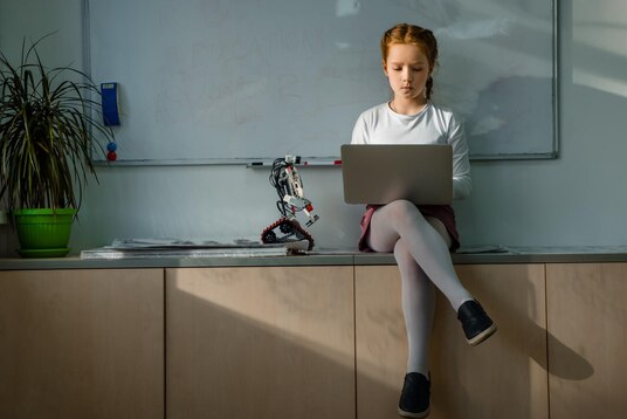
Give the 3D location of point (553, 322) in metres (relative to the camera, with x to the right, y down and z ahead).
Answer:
(0.74, 0.35, 2.31)

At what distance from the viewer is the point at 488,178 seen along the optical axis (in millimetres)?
2728

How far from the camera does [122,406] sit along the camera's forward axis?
234cm

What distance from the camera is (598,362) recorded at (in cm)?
231

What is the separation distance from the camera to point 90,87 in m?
2.76

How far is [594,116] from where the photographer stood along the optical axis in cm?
272

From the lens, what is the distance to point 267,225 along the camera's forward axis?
277 centimetres

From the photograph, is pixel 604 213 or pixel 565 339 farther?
pixel 604 213

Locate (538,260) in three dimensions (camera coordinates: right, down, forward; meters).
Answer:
(0.70, 0.16, 2.32)

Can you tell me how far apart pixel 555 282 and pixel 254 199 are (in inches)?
43.2

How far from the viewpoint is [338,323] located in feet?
7.64

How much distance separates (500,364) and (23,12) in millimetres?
2086

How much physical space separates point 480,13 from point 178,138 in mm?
1192

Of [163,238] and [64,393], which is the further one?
[163,238]

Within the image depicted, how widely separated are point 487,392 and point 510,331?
20 centimetres

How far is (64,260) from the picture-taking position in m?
2.36

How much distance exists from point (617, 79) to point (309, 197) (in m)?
1.21

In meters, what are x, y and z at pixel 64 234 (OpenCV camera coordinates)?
(-0.83, 0.08, 2.53)

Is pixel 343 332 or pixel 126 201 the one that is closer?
pixel 343 332

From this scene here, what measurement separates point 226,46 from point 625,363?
1730mm

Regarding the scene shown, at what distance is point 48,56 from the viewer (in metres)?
2.78
